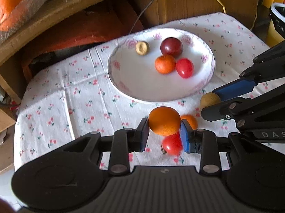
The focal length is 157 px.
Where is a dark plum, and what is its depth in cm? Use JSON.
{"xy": [171, 47], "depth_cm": 27.1}
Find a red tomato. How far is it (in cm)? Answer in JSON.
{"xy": [185, 68], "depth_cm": 24.9}
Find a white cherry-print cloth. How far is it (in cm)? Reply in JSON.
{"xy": [68, 91], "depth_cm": 25.9}
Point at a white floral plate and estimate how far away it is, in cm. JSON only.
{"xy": [129, 84], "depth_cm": 25.2}
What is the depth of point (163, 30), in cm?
31.5
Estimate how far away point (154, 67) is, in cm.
28.3
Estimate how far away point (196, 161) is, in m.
0.18
